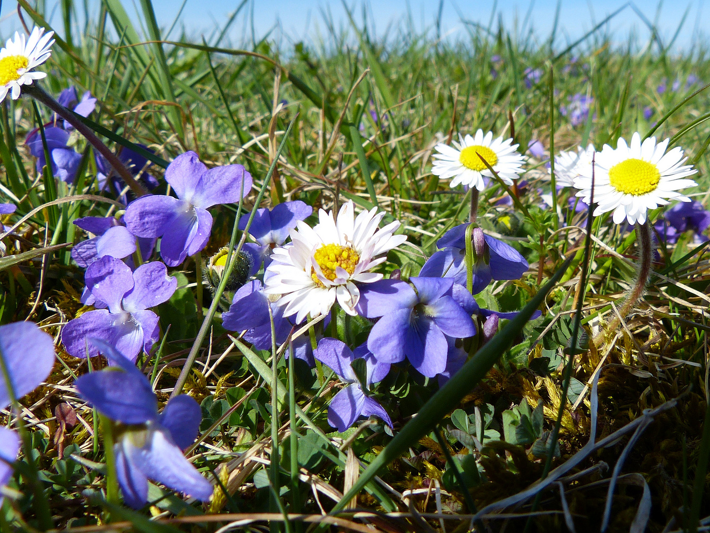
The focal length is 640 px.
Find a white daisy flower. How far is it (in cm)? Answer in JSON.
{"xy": [329, 261], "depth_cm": 9.4}
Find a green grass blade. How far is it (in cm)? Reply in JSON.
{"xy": [452, 390], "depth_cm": 7.2}
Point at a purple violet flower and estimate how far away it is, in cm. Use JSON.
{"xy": [144, 430], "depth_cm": 7.5}
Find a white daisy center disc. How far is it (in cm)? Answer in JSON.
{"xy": [634, 177], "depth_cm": 11.2}
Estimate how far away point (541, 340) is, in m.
0.119
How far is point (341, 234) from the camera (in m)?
0.098
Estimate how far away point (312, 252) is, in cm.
9.6
